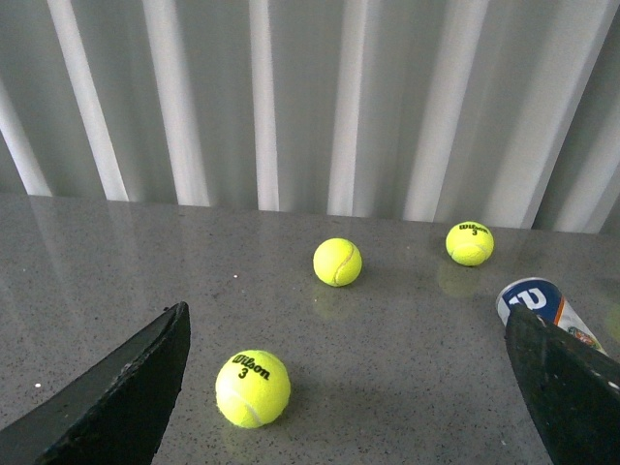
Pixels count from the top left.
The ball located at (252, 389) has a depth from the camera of 327 mm.
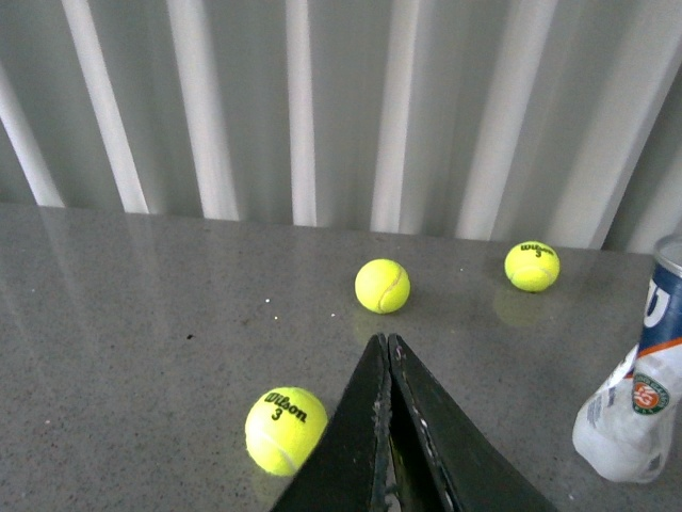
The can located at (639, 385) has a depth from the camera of 304 mm.
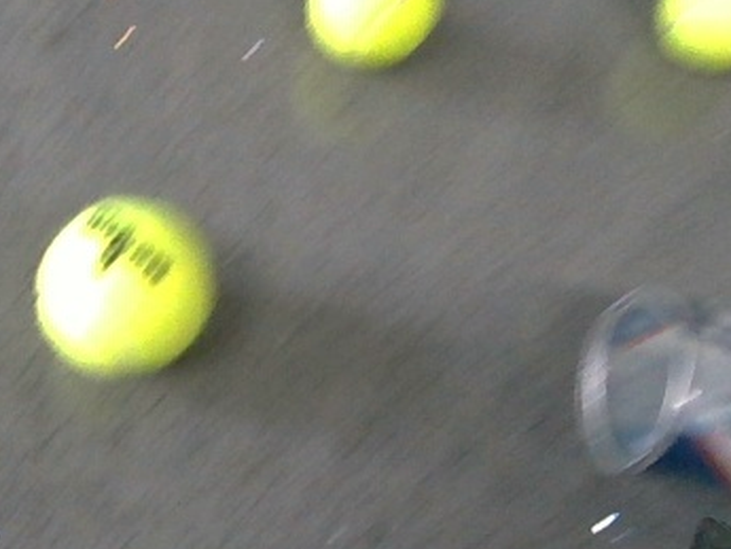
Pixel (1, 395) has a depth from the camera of 331 mm.
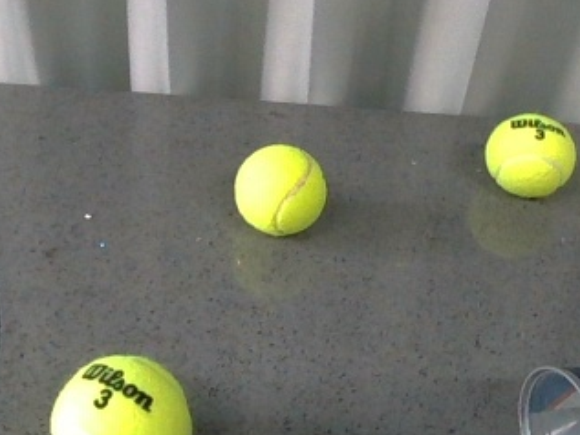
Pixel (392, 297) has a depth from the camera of 509 mm.
